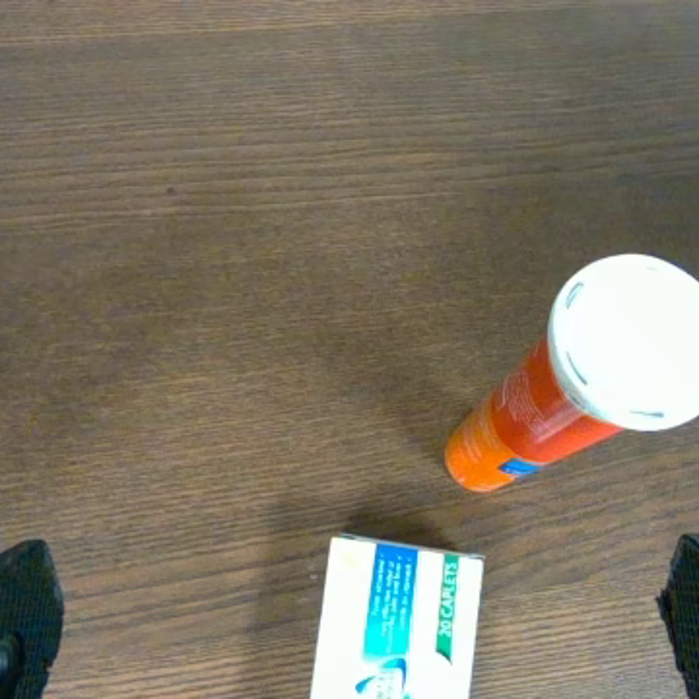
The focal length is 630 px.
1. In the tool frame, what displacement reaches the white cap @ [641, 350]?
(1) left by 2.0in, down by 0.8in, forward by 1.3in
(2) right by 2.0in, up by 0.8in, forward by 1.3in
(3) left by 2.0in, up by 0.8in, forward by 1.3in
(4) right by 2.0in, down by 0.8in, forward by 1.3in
2
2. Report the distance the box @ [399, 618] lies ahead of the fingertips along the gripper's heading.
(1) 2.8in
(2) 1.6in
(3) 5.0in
1
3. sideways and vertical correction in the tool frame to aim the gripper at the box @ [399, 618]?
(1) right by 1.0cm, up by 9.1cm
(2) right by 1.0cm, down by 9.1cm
2
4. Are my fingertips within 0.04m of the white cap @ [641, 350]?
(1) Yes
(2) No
2
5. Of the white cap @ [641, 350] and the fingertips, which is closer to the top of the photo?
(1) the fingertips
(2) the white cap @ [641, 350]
2
